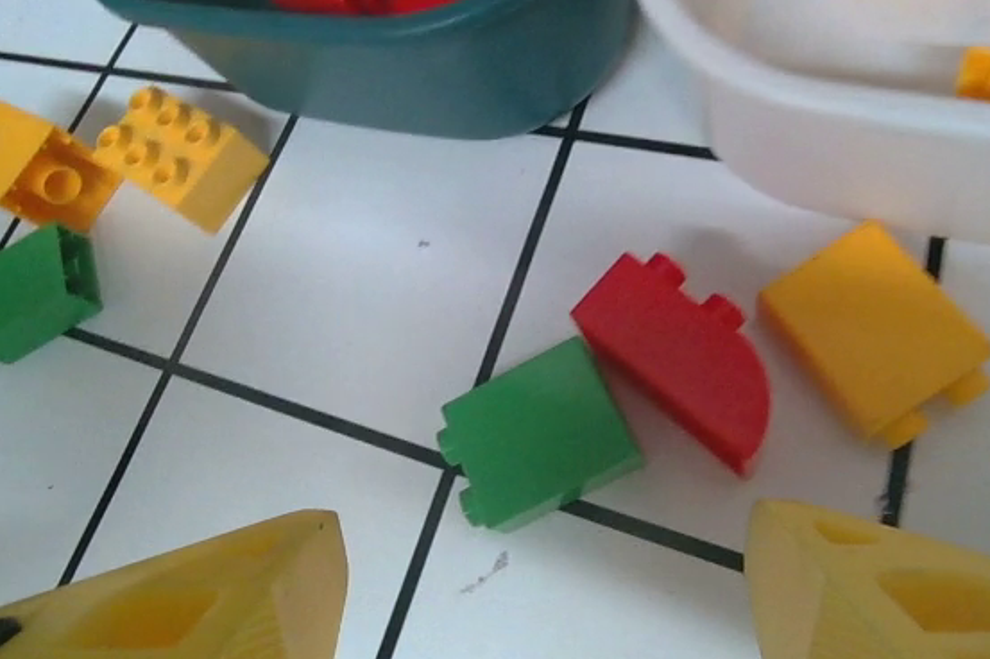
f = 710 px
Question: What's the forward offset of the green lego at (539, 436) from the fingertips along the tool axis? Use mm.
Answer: 61 millimetres along the approach axis.

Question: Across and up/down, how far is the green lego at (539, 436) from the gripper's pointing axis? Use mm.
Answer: Shift 1 millimetre right and 31 millimetres down.

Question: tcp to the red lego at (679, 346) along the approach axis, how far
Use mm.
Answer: Something like 56 millimetres.

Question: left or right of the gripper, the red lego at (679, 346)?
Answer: That's right.

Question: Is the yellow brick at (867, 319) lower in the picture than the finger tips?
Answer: No.

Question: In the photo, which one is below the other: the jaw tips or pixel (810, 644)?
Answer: Pixel (810, 644) appears below the jaw tips in the photo.

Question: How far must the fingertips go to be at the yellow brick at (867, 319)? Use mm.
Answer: It measures 96 millimetres.

